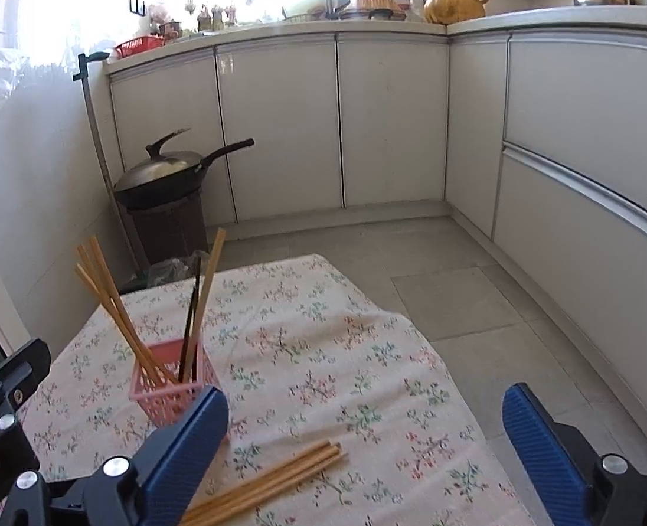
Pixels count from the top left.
Q: Checking: how far is the spot at <437, 239> from my camera right now in cm? Round it. Number only.
A: 129
Q: Nearer to camera: the spot at <267, 464>, or the spot at <454, 9>?
A: spot at <267, 464>
Q: dist the spot at <175, 114> to the spot at <457, 46> in cm? Round it. Number only.
A: 99
Q: Is the spot at <175, 114> more remote from the camera than the spot at <275, 510>? True or false?
A: true
